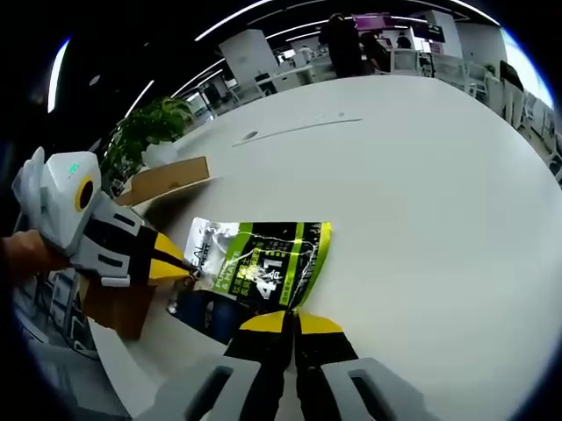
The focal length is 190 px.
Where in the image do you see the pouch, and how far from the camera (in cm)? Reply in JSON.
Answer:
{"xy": [264, 267], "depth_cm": 15.2}

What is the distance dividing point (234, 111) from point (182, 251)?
0.913m

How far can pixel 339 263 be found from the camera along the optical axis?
136mm

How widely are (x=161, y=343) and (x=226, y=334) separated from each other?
0.098 metres

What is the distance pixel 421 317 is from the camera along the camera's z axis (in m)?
0.087

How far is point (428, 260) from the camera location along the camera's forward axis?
0.108 metres

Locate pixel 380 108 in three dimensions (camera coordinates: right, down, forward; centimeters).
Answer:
(18.7, -24.2, 29.2)

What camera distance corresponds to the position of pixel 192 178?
0.263 m

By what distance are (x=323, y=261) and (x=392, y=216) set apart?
72mm

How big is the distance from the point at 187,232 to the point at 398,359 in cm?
27.8

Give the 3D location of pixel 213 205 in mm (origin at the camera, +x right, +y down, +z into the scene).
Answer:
(-111, -29, 256)

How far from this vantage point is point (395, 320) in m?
0.094

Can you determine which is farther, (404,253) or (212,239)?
(212,239)

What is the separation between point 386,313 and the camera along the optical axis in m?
0.099

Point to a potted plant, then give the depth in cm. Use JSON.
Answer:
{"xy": [148, 122], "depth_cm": 43.3}

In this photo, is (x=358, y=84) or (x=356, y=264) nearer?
(x=356, y=264)

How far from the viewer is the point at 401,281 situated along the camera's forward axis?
108 millimetres

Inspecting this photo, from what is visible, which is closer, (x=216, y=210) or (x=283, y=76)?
(x=216, y=210)

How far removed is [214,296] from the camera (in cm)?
15.3
